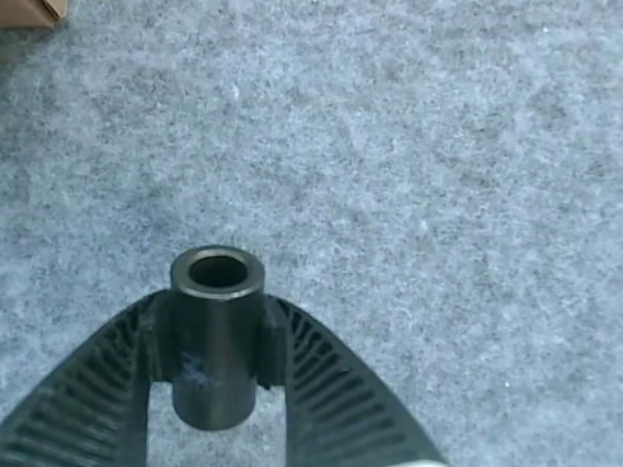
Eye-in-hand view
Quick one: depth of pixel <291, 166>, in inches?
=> Around 6.2 inches
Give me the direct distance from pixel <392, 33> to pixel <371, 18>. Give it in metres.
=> Around 0.007 metres
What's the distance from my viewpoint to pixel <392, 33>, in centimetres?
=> Around 16.0 centimetres
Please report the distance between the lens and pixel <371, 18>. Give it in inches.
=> Around 6.3 inches
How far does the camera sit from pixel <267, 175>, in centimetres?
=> Around 15.6 centimetres
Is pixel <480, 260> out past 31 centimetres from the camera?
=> No
